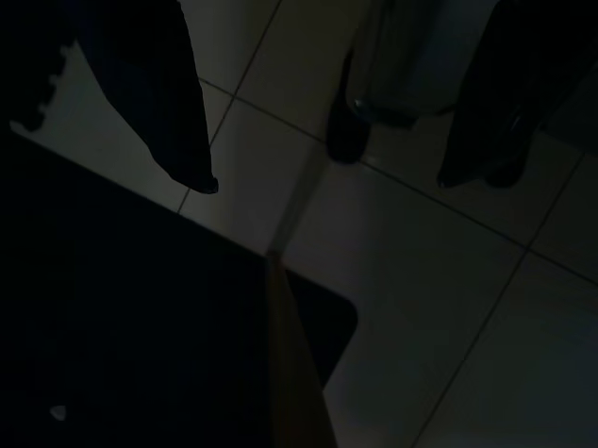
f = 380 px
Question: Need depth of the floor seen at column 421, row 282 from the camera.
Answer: 26.3 in

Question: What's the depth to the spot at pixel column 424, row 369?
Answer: 27.1 in

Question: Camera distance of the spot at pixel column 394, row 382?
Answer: 27.4 in

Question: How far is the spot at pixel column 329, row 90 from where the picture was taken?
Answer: 25.5 in

